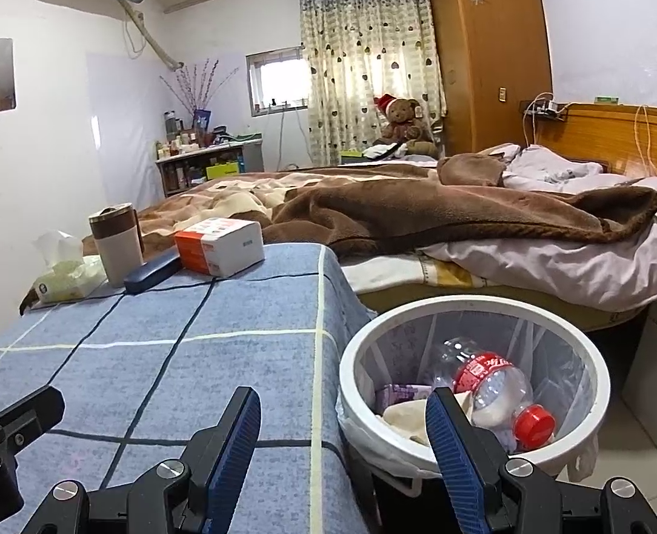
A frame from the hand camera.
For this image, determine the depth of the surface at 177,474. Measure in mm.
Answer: Roughly 71 millimetres from the viewpoint.
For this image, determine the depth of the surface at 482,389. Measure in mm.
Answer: Roughly 262 millimetres from the viewpoint.
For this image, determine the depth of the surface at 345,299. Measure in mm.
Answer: Roughly 610 millimetres from the viewpoint.
